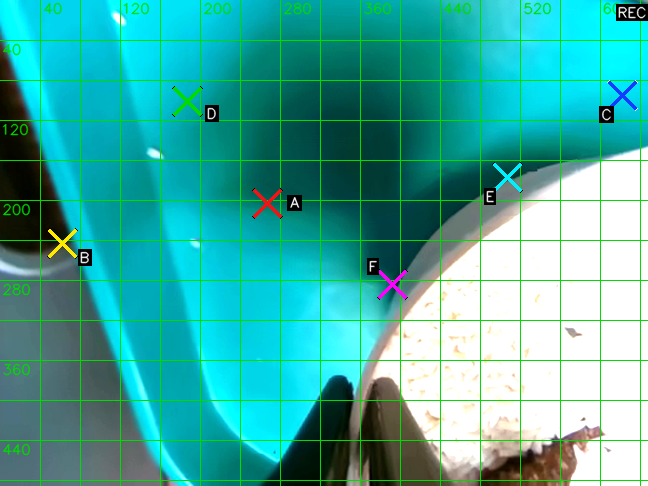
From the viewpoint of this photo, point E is 10.1 centimeters away.
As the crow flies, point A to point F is 3.9 centimeters.
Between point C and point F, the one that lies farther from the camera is point F.
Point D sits 10.5 centimeters from the camera.
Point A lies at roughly 11.2 centimeters from the camera.
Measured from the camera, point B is 11.3 centimeters away.
